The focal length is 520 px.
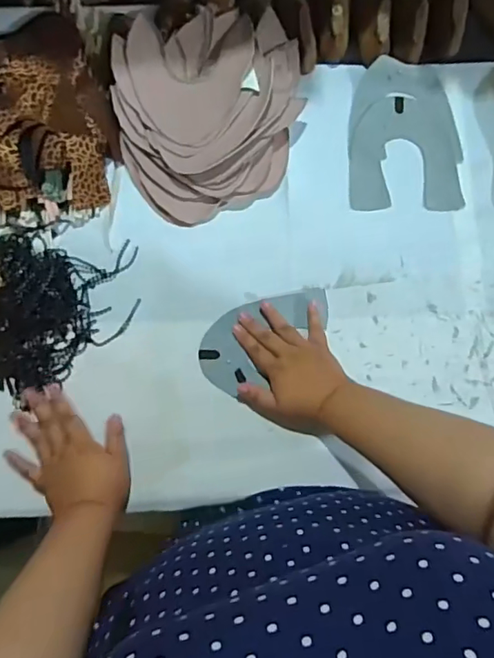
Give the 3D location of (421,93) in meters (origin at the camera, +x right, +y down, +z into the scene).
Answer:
(0.243, -0.327, 0.717)

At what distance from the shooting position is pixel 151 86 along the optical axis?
661 millimetres

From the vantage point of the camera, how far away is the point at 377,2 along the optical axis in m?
0.69

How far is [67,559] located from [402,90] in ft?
2.32

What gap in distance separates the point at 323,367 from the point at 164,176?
0.32 meters

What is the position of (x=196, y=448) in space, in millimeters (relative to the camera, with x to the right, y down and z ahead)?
(-59, 140, 605)

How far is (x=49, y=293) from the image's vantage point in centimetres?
63.1

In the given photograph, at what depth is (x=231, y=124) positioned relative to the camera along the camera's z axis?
650 millimetres

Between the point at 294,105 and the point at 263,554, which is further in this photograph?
the point at 294,105

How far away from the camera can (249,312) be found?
644 millimetres

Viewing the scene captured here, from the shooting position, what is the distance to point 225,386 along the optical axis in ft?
2.07

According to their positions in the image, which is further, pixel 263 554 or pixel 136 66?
pixel 136 66

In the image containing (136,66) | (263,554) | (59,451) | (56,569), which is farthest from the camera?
(136,66)

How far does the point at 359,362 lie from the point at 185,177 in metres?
0.33

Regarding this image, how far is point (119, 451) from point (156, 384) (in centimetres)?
8.8

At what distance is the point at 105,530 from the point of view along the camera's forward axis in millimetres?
534

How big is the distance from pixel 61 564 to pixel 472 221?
0.63 m

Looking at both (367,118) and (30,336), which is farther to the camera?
(367,118)

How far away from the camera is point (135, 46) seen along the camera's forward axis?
2.159 ft

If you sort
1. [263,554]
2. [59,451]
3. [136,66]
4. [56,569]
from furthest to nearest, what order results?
1. [136,66]
2. [59,451]
3. [56,569]
4. [263,554]

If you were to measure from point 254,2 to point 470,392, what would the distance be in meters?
0.60

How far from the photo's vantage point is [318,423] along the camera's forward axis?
588 mm

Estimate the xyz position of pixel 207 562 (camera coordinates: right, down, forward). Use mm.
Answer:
(-32, 191, 422)
